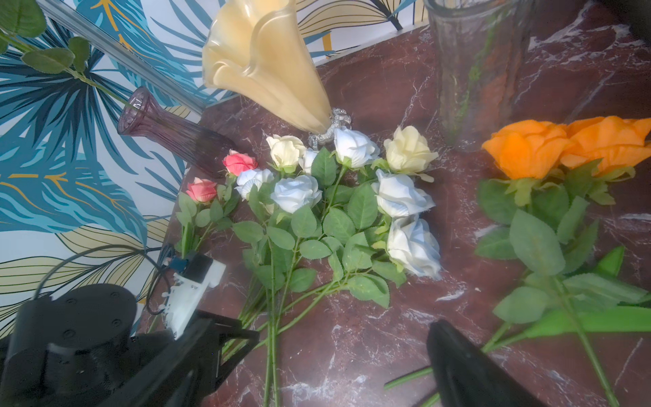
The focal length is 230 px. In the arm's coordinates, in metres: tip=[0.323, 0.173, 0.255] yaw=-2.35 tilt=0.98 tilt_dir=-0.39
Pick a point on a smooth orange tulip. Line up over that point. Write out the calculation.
Smooth orange tulip: pixel (525, 147)
Going straight down, the gripper lands at: (415, 315)
Offset right in the image ≈ 0.140 m
Offset up in the image ≈ 0.152 m
Image right, in the arm's axes = (cos(yaw), sin(yaw)) = (cos(-2.35), sin(-2.35)) = (-0.703, -0.711)
Image up, in the arm's axes = (-sin(yaw), cos(yaw)) = (0.711, -0.703)
Move = offset right · image right + offset up · image up = 0.140 · (-0.703, -0.711) + 0.152 · (0.711, -0.703) = (0.010, -0.206) m
New position = tip + move = (0.323, 0.173) + (0.010, -0.206) = (0.333, -0.033) m
Distance to move = √(0.010² + (-0.206)²) = 0.206 m
Lined up before moving (within 0.02 m)? 0.206 ≥ 0.02, so no
